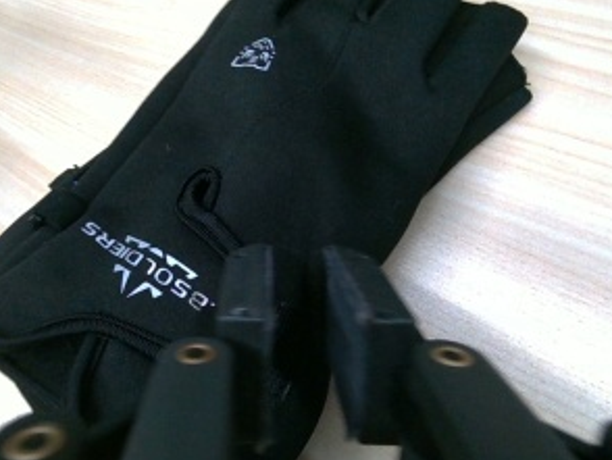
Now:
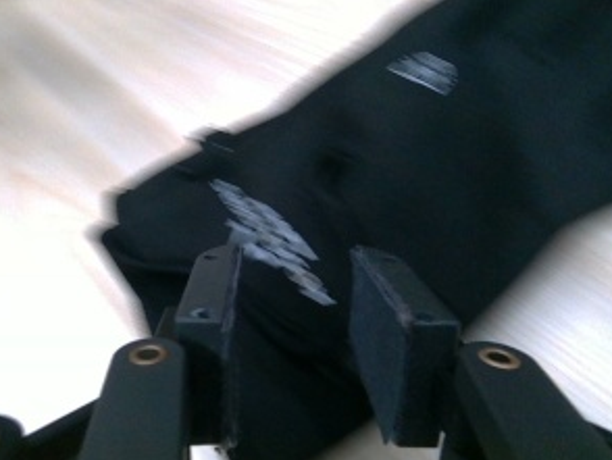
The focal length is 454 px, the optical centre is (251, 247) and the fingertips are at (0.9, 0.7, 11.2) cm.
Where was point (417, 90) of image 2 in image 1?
[250, 75]
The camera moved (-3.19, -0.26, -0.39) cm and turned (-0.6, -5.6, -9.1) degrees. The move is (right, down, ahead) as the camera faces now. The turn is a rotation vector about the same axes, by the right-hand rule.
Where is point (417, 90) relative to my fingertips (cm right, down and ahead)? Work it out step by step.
Same point in image 1: (250, 75)
Lens distortion: small
Without the rotation = (250, 75) rotated by (0.6, 5.6, 9.1) degrees = (322, 74)
Disparity in x = 322 - 417 = -95 px
Pixels from centre = 322 - 251 = 71 px
Depth = (focal length · move right - pixels from centre · move ahead) / disparity = (454 · (-3.19) - 71 · (-0.39)) / (-95) = (-1448.26 - (-27.69)) / (-95) = -1420.57 / (-95) = 15.0 cm
Right of the camera = (x - centre x) · depth / focal length = (417 - 251) · 15.0 / 454 = 5.5 cm
Down from the camera = (y - centre y) · depth / focal length = (90 - 247) · 15.0 / 454 = -5.2 cm
From the fingertips = (right, down, depth) - fingertips = (5.5, -5.2, 15.0) - (0.9, 0.7, 11.2) = (4.6, -5.9, 3.8) cm
Is that point where the fingertips would close? no
